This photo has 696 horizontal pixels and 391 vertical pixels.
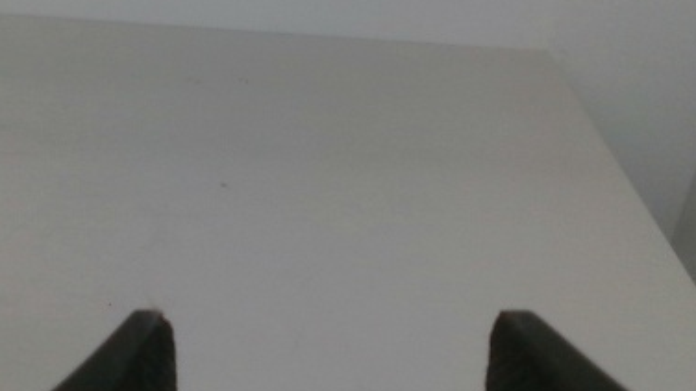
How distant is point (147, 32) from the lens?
60.1 cm

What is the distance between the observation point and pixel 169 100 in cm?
50.9

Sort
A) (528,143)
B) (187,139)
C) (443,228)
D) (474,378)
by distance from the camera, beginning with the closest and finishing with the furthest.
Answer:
(474,378) < (443,228) < (187,139) < (528,143)

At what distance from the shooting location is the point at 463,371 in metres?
0.334

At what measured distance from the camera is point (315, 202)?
426mm

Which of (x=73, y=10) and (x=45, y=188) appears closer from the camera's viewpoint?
(x=45, y=188)

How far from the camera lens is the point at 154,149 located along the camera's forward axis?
0.456 metres

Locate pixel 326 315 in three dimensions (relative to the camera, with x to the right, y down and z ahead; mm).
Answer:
(-9, 50, 353)

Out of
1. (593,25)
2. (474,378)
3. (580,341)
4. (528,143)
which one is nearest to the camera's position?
(474,378)

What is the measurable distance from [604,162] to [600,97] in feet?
0.618

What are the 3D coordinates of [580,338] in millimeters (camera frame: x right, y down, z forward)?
(95, 58, 360)

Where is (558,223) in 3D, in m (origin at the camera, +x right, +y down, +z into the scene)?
(0.105, 0.014, 0.434)

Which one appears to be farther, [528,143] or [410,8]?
[410,8]

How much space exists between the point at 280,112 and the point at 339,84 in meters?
0.061

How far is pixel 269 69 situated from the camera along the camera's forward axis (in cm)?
56.5

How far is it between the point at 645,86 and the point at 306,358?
1.437 ft

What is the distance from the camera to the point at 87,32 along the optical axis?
0.591 metres

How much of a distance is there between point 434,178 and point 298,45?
7.64 inches

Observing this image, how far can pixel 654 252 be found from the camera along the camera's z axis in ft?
1.382

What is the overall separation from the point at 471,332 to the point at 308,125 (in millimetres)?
191

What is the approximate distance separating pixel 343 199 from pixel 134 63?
20.5cm

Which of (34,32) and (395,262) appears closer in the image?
(395,262)

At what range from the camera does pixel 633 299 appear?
1.271 feet
